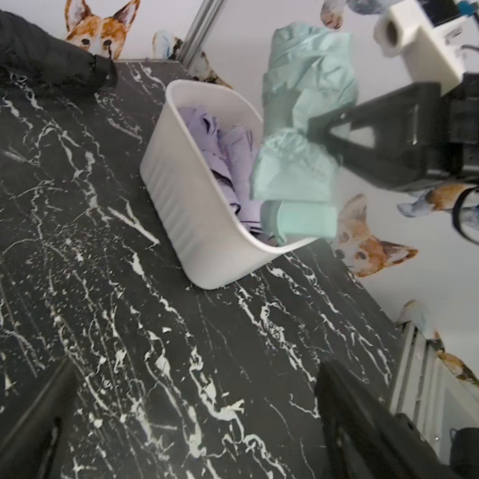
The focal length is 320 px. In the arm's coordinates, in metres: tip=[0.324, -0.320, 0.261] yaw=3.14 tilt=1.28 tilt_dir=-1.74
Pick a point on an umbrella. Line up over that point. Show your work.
Umbrella: at (303, 84)
Where the gripper would land: (46, 465)
Error right in the picture ≈ 0.082 m
Error up in the picture ≈ 0.201 m
Picture right, in the arm's axes = (cos(yaw), sin(yaw)) = (cos(3.14), sin(3.14)) = (-1.000, 0.002)
Picture up, in the arm's axes = (-sin(yaw), cos(yaw)) = (-0.002, -1.000)
Move = error right * picture right + error up * picture up = 0.082 * (-1.000, 0.002) + 0.201 * (-0.002, -1.000) = (-0.082, -0.201) m
Goal = tip + move = (0.324, -0.320) + (-0.082, -0.201) = (0.242, -0.521) m
Distance to move = sqrt((-0.082)^2 + (-0.201)^2) = 0.217 m
Already lined up (within 0.02 m)? 0.217 >= 0.02, so no
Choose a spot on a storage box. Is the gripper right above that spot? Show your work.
Storage box: at (186, 206)
Where the gripper would land: (46, 465)
Error right in the picture ≈ 0.074 m
Error up in the picture ≈ 0.223 m
Picture right, in the arm's axes = (cos(yaw), sin(yaw)) = (cos(3.14), sin(3.14)) = (-1.000, 0.002)
Picture up, in the arm's axes = (-sin(yaw), cos(yaw)) = (-0.002, -1.000)
Move = error right * picture right + error up * picture up = 0.074 * (-1.000, 0.002) + 0.223 * (-0.002, -1.000) = (-0.074, -0.223) m
Goal = tip + move = (0.324, -0.320) + (-0.074, -0.223) = (0.250, -0.543) m
Distance to move = sqrt((-0.074)^2 + (-0.223)^2) = 0.235 m
Lined up (within 0.02 m)? 0.235 >= 0.02, so no
